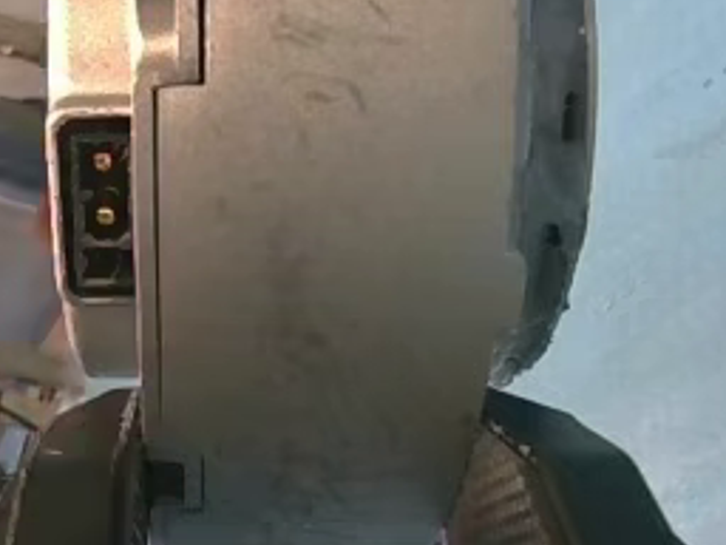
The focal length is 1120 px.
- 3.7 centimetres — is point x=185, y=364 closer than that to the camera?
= No.
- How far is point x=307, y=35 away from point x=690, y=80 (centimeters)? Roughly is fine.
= 20
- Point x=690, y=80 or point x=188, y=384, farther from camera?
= point x=690, y=80
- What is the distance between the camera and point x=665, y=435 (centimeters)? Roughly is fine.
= 23
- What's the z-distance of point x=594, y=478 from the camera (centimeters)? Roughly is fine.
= 8
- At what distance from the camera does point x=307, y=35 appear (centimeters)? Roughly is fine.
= 8
